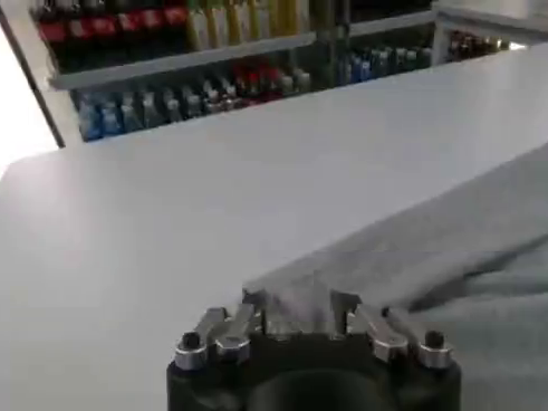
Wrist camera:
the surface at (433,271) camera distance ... 11 inches.
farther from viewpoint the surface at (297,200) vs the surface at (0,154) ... The surface at (0,154).
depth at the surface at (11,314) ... 12 inches.
